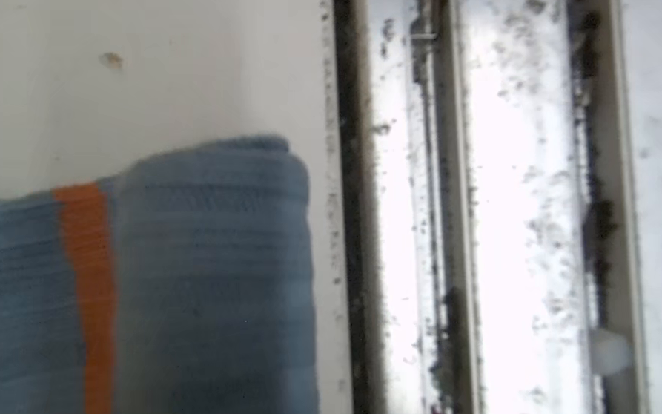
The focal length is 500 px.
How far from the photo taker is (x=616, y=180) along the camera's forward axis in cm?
10.5

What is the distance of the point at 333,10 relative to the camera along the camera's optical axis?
0.11 m

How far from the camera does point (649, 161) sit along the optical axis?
105mm

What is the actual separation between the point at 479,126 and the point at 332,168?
0.03m

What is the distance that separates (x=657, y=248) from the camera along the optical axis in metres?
0.10

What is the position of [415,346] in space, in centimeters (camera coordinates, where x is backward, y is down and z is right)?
(-10.2, 2.6, 1.6)

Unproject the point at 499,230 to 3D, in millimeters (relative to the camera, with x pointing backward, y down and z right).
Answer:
(-104, 5, 32)

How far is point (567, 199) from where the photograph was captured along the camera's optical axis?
4.12 inches

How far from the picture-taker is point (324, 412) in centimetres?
10.2

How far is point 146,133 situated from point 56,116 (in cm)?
2.2

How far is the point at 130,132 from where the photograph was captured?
0.11 meters

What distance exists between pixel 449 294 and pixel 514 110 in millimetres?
37

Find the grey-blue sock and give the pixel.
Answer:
(14, 336)

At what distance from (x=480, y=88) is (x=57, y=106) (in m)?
0.09

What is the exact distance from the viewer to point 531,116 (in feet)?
0.35
